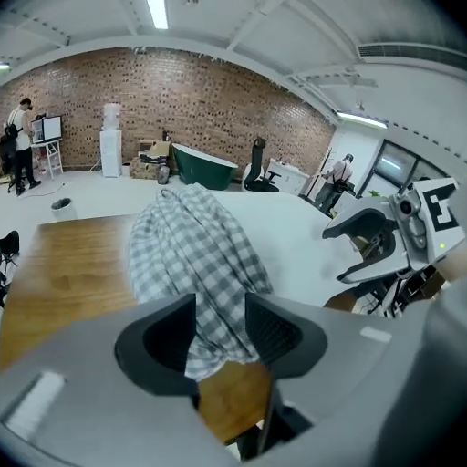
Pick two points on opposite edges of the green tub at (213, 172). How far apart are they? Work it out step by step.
Actual size ≈ 106.8 cm
Edges: (176, 162), (231, 180)
Size in pixels = √((231 − 176)² + (180 − 162)²) = 58 px
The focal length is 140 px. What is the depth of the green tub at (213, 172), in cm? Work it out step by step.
Depth = focal length × actual size ÷ size in pixels = 140 × 106.8 ÷ 58 = 257.8 cm
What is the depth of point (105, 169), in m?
1.90
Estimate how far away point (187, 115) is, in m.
2.12
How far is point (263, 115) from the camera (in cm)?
247.4
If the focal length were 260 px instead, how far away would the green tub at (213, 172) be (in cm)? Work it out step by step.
Depth = focal length × actual size ÷ size in pixels = 260 × 106.8 ÷ 58 = 478.8 cm
